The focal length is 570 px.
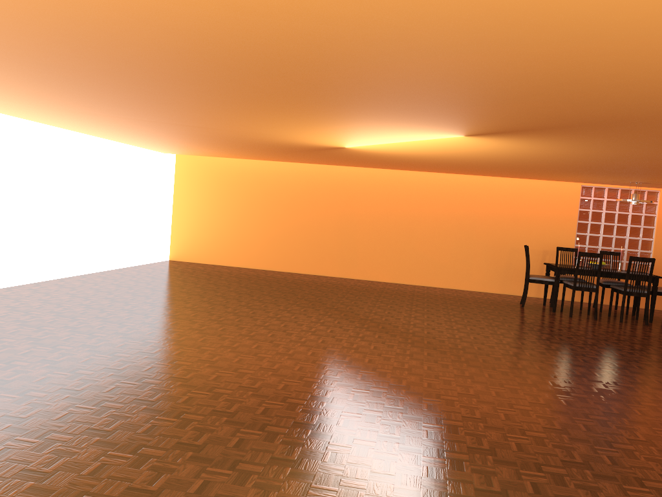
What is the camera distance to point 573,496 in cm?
229

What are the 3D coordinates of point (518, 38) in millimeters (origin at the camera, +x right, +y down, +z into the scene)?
(663, -743, 2031)

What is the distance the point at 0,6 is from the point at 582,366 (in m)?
4.36

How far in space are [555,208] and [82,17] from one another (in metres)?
7.60

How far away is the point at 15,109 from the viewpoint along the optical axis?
5.10 metres

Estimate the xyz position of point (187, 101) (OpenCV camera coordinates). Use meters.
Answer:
(-0.99, -1.01, 3.96)

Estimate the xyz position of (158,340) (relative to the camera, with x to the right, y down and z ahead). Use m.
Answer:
(-1.27, 0.67, 4.21)

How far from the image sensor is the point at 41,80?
3613 mm

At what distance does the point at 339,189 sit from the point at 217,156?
193 centimetres

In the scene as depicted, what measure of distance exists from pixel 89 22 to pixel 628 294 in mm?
6602

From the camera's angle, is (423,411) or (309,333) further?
(309,333)

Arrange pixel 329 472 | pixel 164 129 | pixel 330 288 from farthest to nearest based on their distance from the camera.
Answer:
pixel 330 288
pixel 164 129
pixel 329 472

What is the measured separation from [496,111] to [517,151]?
1.92m

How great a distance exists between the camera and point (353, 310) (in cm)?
617

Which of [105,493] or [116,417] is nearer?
[105,493]

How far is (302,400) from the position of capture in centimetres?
315

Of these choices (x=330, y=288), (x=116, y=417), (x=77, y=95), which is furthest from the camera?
(x=330, y=288)

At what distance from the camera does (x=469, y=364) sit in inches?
167

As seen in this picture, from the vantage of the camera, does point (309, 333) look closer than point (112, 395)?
No

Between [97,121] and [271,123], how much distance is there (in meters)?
2.01

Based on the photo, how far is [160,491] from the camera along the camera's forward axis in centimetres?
206

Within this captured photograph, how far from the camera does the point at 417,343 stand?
15.8 feet

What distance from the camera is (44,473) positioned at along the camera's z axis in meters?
2.12
